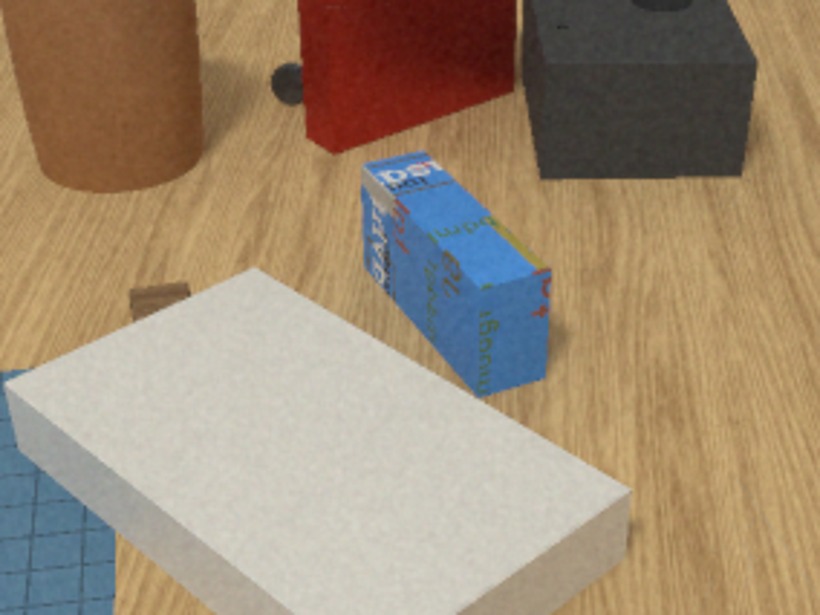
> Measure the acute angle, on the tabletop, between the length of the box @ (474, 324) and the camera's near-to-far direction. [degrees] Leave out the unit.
25
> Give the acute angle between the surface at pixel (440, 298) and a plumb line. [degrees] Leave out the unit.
0
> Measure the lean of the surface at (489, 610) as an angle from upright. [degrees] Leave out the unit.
1
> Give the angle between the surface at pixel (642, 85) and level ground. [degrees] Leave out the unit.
90
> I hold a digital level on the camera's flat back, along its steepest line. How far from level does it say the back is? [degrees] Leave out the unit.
57
